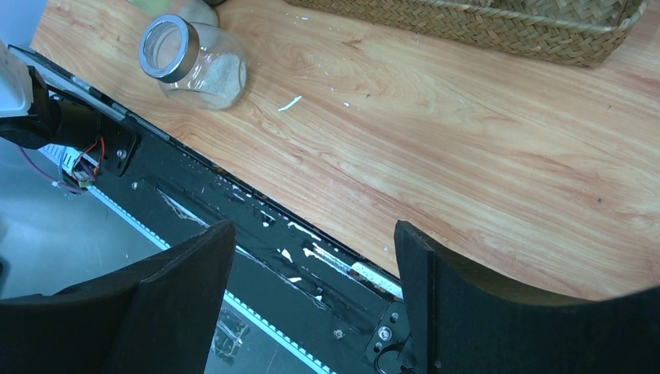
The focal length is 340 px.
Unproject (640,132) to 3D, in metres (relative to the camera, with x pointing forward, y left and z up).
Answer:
(0.279, -0.263, 0.044)

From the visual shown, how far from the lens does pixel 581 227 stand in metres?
0.288

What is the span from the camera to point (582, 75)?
0.296 m

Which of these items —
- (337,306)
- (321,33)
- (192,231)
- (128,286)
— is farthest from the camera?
(192,231)

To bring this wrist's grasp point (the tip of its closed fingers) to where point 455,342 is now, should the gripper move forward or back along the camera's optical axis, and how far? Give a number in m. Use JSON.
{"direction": "back", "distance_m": 0.070}

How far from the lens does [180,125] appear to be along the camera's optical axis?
0.462 metres

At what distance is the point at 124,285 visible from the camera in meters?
0.077

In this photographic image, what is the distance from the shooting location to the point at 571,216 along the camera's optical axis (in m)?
0.291

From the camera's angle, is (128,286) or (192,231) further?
(192,231)

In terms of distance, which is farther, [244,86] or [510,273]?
[244,86]

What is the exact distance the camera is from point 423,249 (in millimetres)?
106

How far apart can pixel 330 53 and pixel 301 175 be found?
146 millimetres

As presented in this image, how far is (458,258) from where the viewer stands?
0.327ft

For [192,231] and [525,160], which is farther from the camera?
[192,231]

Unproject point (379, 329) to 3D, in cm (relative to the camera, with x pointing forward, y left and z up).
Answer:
(33.7, -5.3, -14.6)

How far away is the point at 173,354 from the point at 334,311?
0.286 meters

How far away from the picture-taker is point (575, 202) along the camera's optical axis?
0.953 feet

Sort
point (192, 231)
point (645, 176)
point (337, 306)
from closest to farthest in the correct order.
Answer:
point (645, 176), point (337, 306), point (192, 231)

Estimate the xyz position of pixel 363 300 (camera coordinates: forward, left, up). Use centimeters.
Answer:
(35.0, -3.9, -12.1)

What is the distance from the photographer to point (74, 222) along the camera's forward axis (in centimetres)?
52.5

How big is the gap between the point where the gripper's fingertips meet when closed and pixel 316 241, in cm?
23.2

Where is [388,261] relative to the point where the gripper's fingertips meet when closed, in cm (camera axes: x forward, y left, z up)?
(19.5, -6.9, -5.9)

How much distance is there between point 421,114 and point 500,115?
0.243 ft

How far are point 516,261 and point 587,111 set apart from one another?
14.7cm

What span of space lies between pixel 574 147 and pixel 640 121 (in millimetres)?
51

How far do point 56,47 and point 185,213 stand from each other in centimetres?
42.4

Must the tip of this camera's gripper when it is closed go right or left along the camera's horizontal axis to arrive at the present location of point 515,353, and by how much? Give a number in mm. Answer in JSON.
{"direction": "right", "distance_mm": 38}
